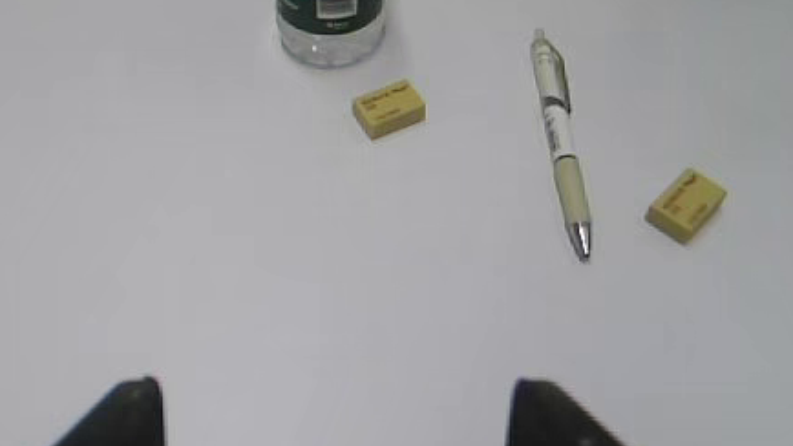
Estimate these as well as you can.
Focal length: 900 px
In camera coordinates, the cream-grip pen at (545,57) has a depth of 47.4 centimeters.
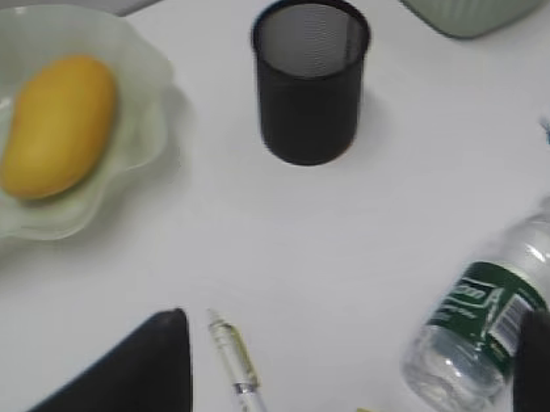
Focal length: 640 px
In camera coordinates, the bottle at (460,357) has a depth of 36.5 centimeters.
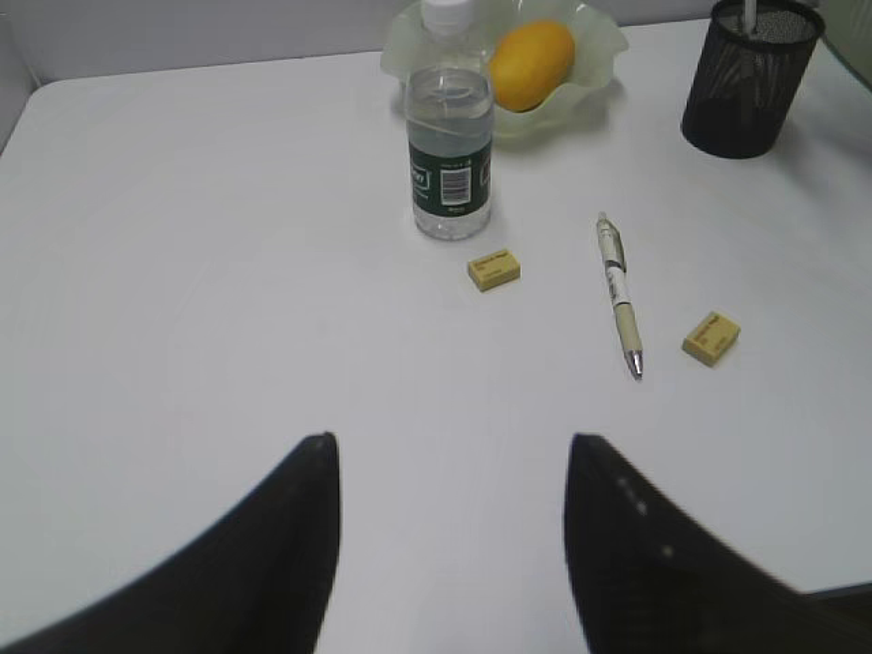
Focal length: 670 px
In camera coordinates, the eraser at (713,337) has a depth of 41.9 centimeters.
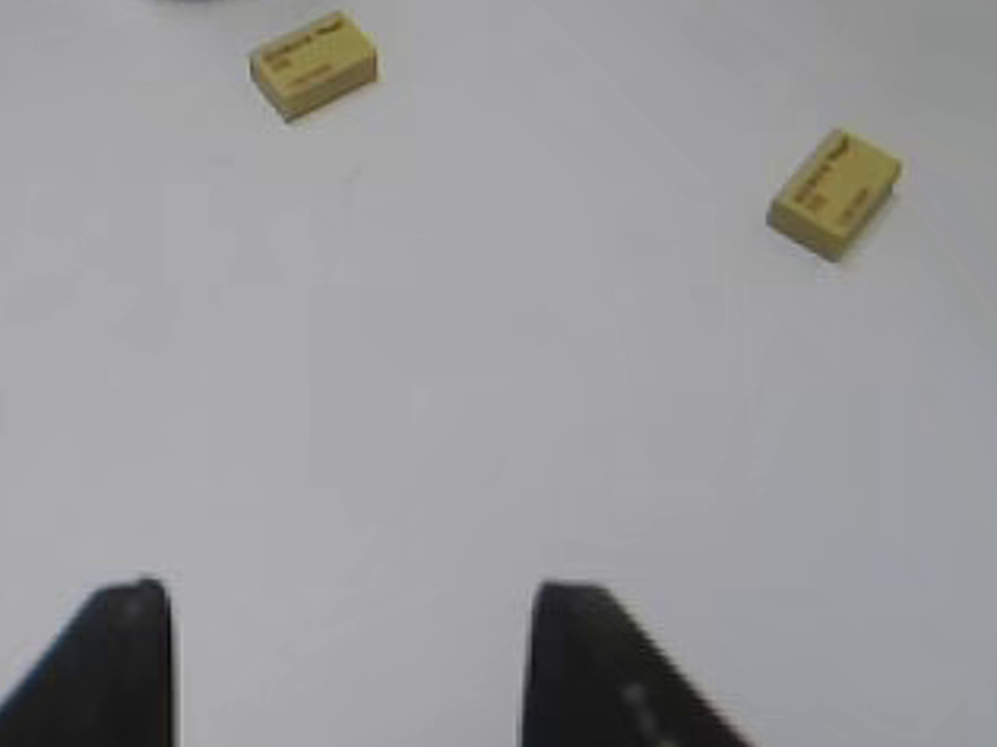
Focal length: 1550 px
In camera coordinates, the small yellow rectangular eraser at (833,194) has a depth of 41.1 centimeters.
